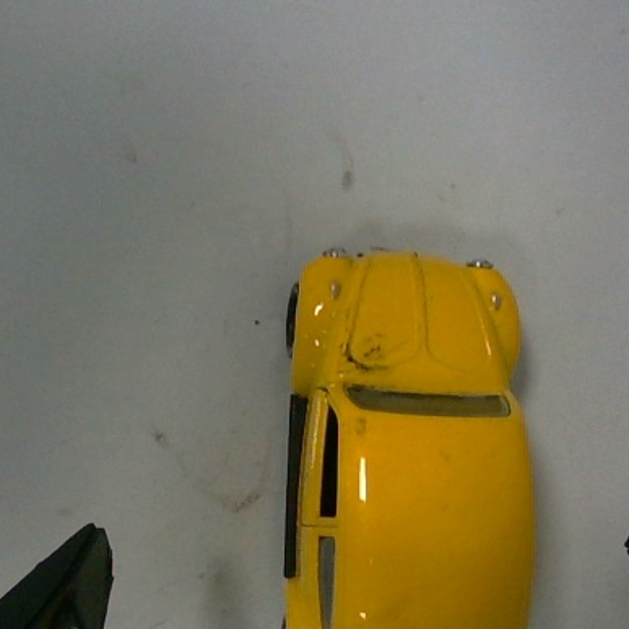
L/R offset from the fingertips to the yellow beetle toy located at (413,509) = 11 mm right
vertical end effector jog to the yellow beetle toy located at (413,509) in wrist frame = 2 mm up
